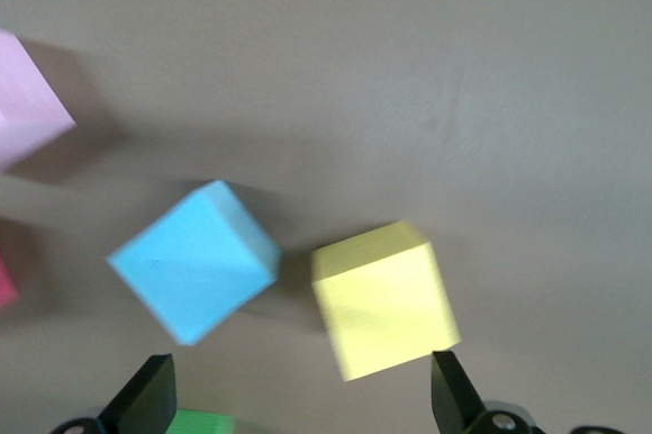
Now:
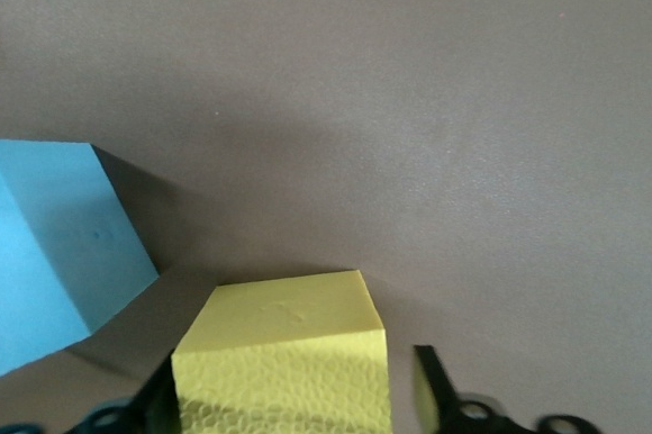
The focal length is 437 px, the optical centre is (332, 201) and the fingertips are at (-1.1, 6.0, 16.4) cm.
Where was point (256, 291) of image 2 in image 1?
[344, 245]
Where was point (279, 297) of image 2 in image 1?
[358, 245]
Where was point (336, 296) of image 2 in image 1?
[393, 237]
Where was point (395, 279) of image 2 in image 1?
[426, 220]
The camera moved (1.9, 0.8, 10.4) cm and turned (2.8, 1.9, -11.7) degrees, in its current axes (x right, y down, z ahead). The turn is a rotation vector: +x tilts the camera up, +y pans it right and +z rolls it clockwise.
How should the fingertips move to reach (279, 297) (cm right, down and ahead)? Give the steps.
Match in image 1: (358, 245)
Lens distortion: small
Without the rotation = (358, 245) rotated by (-2.8, -1.9, 11.7) degrees = (332, 269)
Parallax in x = 332 - 279 = 53 px
Pixels from centre = 332 - 332 = 0 px
Depth = (focal length · move right - pixels from centre · move ahead) / parallax = (437 · 1.9 - 0 · 10.4) / 53 = (830.3 - 0) / 53 = 830.3 / 53 = 15.7 cm
Right of the camera = (x - centre x) · depth / focal length = (279 - 332) · 15.7 / 437 = -1.9 cm
Down from the camera = (y - centre y) · depth / focal length = (297 - 201) · 15.7 / 437 = 3.4 cm
From the fingertips = (right, down, depth) - fingertips = (-1.9, 3.4, 15.7) - (-1.1, 6.0, 16.4) = (-0.8, -2.6, -0.7) cm
Between the fingers? no
